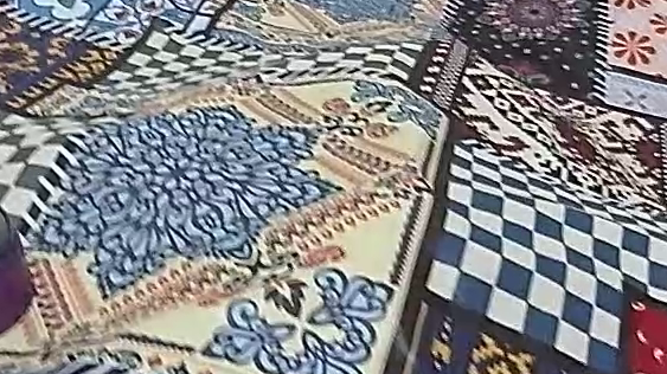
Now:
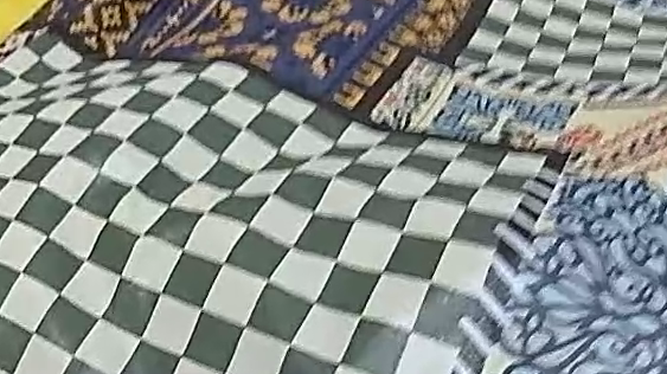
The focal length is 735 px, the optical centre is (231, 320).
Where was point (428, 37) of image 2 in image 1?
[80, 74]
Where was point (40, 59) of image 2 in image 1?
out of view
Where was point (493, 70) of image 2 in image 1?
[116, 88]
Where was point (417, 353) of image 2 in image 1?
[14, 195]
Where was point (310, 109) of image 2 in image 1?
out of view
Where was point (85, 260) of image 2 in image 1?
out of view
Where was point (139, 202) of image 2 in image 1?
out of view
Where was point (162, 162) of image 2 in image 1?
out of view
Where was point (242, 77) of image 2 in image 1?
out of view
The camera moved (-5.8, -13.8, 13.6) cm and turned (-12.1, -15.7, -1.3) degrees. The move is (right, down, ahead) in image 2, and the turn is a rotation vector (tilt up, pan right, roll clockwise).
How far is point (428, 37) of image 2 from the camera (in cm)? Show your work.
In image 1: (80, 74)
Lens distortion: too large to triangulate
Depth by eye ≈ 29.4 cm
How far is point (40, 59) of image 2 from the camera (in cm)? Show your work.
In image 1: out of view, so can't triangulate
Depth by eye ≈ 30.5 cm
